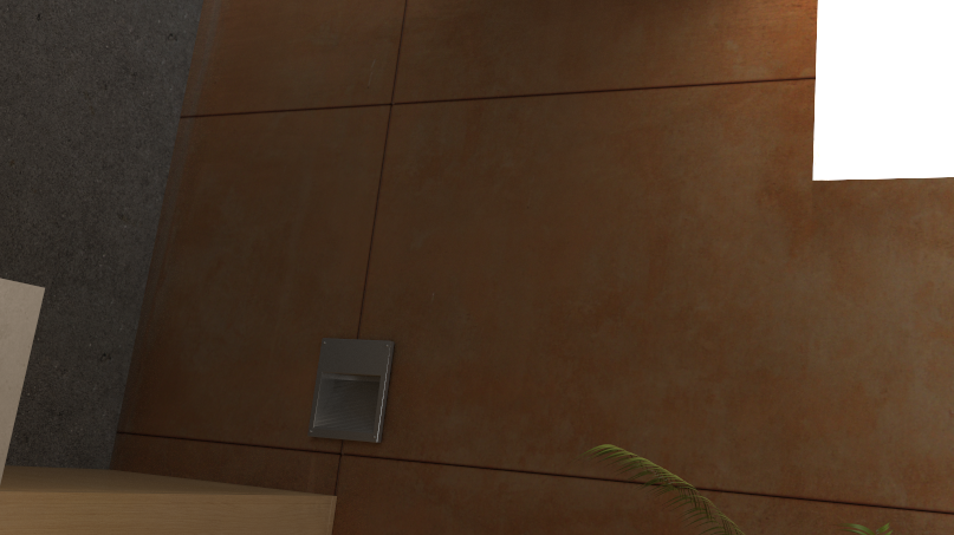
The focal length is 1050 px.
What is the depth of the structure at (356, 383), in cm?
280.9
